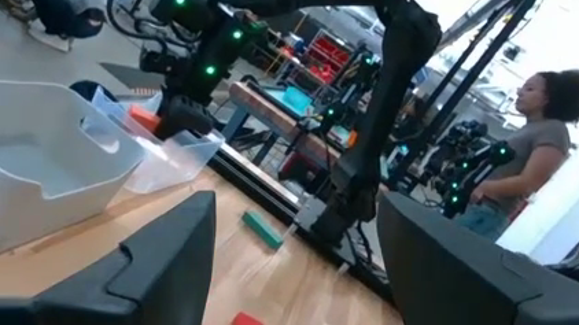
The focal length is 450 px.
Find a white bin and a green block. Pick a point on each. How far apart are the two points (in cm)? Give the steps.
White bin: pixel (55, 181), depth ≈ 47.9 cm
Green block: pixel (253, 220), depth ≈ 68.8 cm
Gap in the image plane ≈ 22.4 cm
Depth gap = 68.8 - 47.9 = 20.9 cm
Distance = sqrt(gap in the image plane^2 + depth gap^2) = sqrt(22.4^2 + 20.9^2) = 30.6 cm
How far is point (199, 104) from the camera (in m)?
0.62
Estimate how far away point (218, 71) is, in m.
0.60
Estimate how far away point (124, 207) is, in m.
0.52
